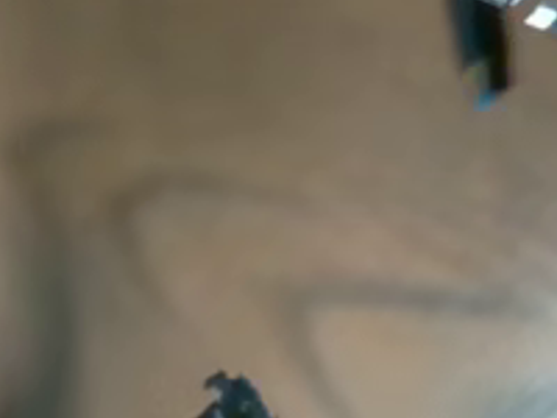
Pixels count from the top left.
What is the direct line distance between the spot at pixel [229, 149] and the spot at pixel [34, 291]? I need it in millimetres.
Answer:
Approximately 153 millimetres
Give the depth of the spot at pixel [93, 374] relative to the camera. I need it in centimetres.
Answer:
Approximately 43.4 centimetres
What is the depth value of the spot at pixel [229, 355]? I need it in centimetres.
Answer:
Approximately 36.7 centimetres
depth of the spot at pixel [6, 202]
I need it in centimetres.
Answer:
Approximately 49.0 centimetres
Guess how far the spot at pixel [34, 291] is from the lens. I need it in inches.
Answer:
Approximately 18.5 inches
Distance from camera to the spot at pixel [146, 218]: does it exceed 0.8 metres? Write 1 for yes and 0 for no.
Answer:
0
